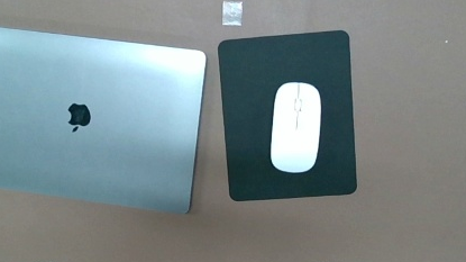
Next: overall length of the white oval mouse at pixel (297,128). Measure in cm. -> 11.6 cm
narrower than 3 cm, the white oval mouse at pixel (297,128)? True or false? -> false
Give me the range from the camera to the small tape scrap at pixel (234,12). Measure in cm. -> 54.4 cm
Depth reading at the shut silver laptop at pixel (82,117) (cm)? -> 55.9 cm
